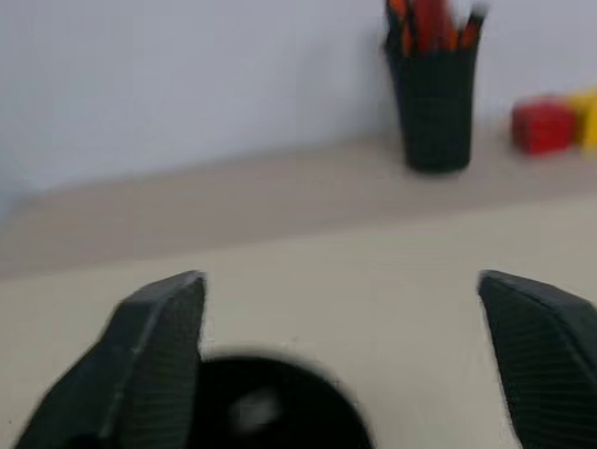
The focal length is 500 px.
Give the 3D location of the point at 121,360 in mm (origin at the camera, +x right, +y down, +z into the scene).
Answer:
(-23, 18, 65)

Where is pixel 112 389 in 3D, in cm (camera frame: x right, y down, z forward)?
(-2.3, 2.0, 6.1)

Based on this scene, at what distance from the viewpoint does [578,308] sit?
0.243 ft

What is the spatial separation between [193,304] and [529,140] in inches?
17.58

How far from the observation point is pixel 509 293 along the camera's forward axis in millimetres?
87

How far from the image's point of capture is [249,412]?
0.154 m

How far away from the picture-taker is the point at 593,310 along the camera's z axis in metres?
0.073

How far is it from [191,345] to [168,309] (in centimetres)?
1.5

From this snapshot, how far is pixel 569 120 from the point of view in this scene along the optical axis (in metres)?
0.460

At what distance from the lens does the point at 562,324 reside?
71 mm

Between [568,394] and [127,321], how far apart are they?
63 millimetres

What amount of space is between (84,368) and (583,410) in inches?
2.59

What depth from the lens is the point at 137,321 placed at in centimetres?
7.2

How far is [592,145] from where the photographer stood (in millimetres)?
465

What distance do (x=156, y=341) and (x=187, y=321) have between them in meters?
0.016

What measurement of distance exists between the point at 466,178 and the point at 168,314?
1.420ft

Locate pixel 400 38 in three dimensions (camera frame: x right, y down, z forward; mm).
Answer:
(85, -154, 421)

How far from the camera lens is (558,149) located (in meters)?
0.470
